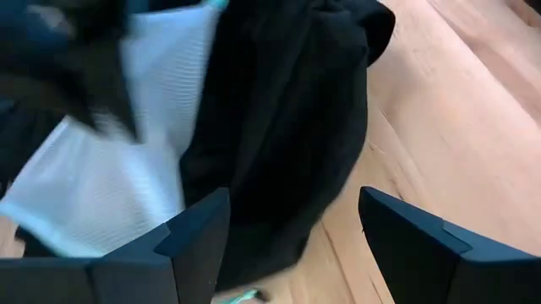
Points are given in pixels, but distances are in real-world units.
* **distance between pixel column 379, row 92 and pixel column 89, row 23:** 0.23 m
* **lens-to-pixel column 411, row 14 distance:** 0.27 m
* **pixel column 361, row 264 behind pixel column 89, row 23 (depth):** 0.09 m
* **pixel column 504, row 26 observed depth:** 0.23 m
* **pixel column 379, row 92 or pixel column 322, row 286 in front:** pixel column 322, row 286
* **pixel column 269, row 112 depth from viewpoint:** 0.20 m
